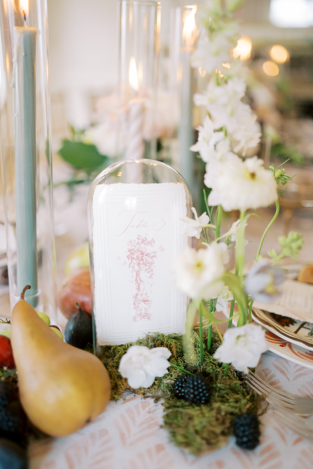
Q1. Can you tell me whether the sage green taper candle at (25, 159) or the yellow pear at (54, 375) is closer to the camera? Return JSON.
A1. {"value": "yellow pear"}

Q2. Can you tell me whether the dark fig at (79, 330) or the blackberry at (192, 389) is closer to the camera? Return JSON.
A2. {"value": "blackberry"}

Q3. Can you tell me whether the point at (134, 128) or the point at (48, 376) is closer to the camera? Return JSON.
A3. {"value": "point at (48, 376)"}

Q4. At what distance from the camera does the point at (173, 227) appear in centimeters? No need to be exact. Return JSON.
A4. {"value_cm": 40}

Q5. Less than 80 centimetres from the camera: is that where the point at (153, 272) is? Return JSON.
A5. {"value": true}

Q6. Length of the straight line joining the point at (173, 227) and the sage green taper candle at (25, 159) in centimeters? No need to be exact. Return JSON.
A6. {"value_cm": 14}

